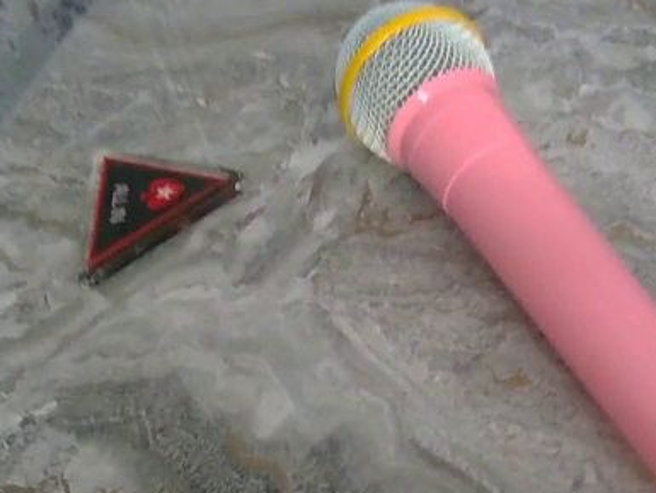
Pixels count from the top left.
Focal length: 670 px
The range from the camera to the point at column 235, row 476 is 17.6 cm.
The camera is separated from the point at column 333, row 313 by 20.7 cm.
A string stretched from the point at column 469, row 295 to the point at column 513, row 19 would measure 14.9 cm.
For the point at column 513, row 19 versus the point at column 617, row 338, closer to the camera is the point at column 617, row 338.
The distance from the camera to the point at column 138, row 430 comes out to 19.0 cm.
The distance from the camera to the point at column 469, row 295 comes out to 20.2 cm.
